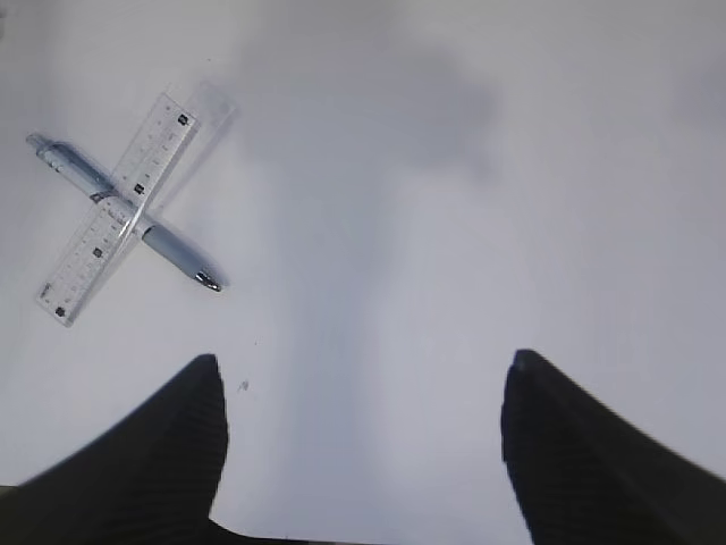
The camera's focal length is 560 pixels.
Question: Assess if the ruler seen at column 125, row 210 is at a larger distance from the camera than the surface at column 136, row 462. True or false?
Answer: True

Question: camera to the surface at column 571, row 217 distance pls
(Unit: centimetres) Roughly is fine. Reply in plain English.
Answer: The surface at column 571, row 217 lies at roughly 31 centimetres from the camera.

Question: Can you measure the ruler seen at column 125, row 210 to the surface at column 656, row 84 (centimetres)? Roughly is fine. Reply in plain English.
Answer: Going straight from the ruler seen at column 125, row 210 to the surface at column 656, row 84 covers 31 centimetres.

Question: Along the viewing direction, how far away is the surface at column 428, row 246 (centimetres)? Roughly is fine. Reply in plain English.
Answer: The camera sees the surface at column 428, row 246 at a depth of 32 centimetres.

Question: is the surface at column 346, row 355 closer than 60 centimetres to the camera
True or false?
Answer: True

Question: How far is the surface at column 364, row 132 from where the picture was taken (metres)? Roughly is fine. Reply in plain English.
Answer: In this image, the depth of the surface at column 364, row 132 is roughly 0.32 metres.

